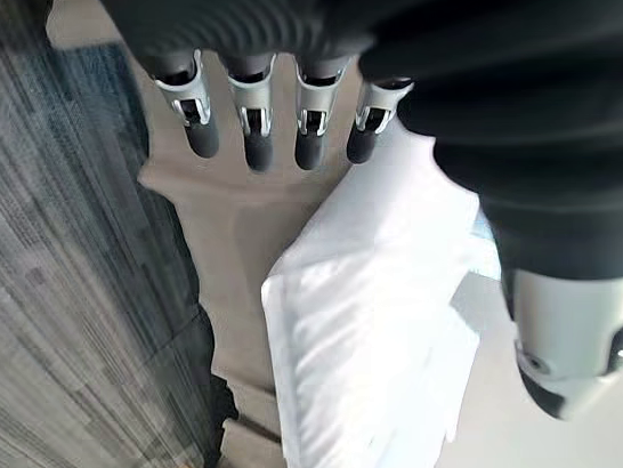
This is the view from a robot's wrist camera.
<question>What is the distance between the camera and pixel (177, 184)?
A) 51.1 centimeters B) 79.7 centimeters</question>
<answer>A</answer>
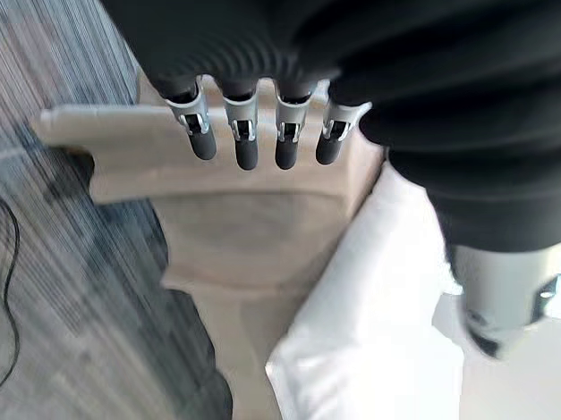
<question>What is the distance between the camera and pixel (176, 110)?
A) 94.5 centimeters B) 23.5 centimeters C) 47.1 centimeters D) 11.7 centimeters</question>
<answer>D</answer>
